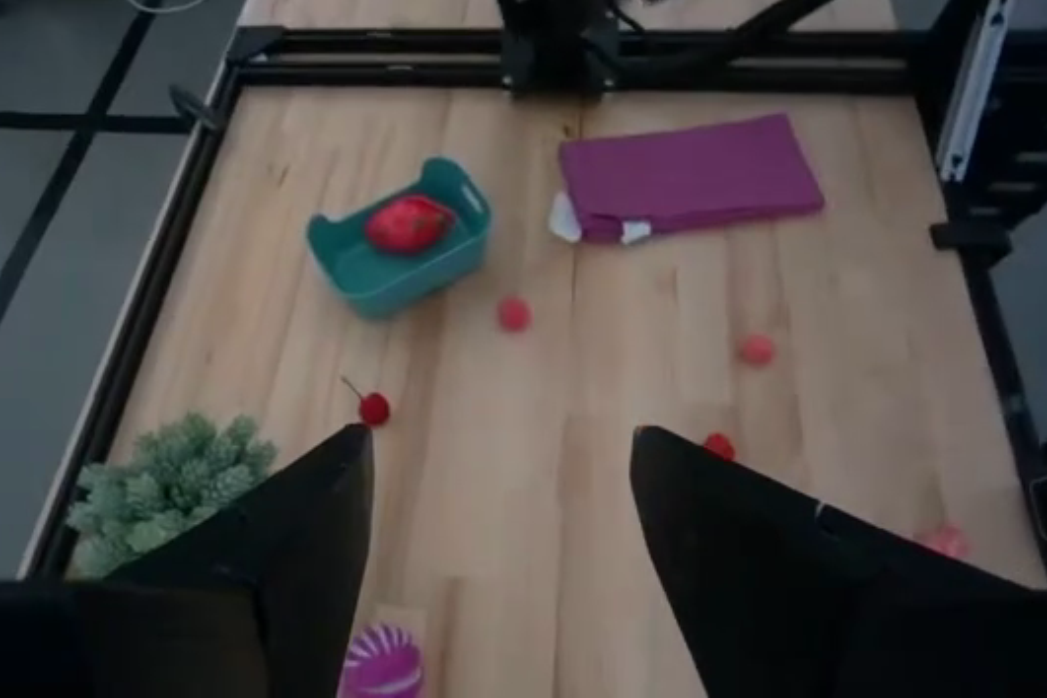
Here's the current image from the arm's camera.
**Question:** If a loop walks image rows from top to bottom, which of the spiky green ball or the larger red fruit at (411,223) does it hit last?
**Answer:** the spiky green ball

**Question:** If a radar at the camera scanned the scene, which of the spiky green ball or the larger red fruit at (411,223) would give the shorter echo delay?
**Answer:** the spiky green ball

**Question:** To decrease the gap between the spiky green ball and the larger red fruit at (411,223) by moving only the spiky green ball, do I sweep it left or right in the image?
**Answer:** right

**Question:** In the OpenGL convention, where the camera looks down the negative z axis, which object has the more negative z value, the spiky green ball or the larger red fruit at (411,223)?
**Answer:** the larger red fruit

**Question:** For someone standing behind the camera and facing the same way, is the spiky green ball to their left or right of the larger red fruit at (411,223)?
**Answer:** left

